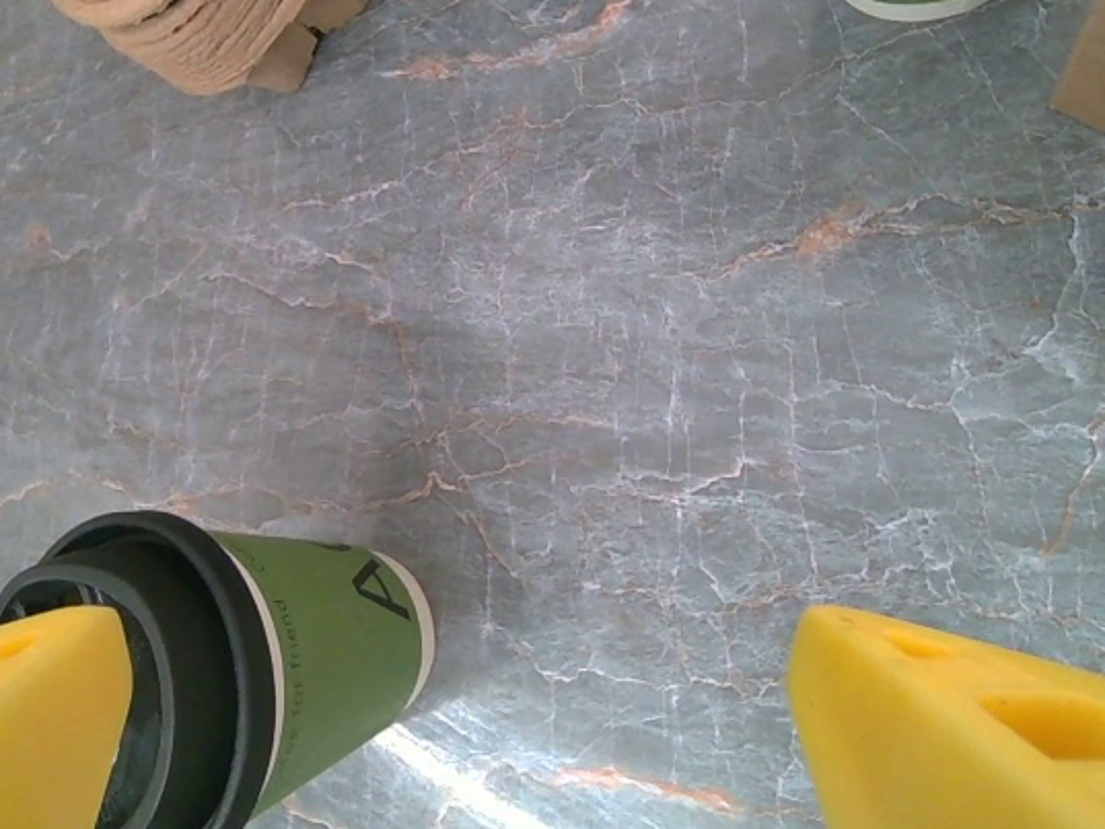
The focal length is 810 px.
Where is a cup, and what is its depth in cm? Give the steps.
Position in the image: (278, 651)
Opposite edges: (165, 515), (294, 791)
Span in the image = √((294 − 165)² + (791 − 515)²) = 305 px
Real span ≈ 7.7 cm
Distance from the camera = focal length × real span / span in the image = 810 × 7.7 / 305 = 20.4 cm
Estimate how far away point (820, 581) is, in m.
0.23
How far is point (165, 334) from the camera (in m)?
0.36
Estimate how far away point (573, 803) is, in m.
0.25
